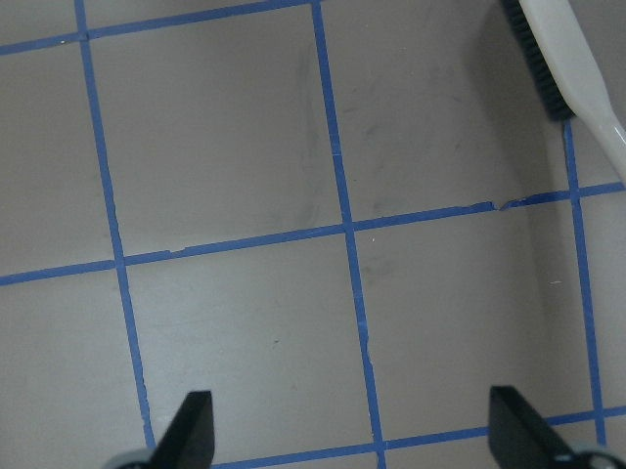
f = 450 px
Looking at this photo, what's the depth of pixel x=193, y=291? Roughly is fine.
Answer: 48 cm.
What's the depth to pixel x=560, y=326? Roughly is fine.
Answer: 48 cm.
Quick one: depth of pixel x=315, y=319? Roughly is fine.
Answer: 48 cm.
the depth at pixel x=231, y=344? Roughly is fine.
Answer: 49 cm.
